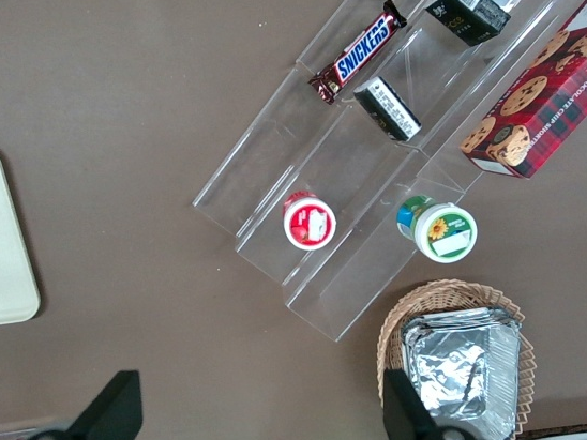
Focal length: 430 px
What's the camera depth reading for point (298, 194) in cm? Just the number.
46.1
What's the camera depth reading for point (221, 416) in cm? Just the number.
66.8
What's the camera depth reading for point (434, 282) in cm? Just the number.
62.6
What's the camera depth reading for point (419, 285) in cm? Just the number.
64.3
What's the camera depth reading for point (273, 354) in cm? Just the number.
65.0
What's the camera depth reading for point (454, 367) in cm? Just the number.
61.7
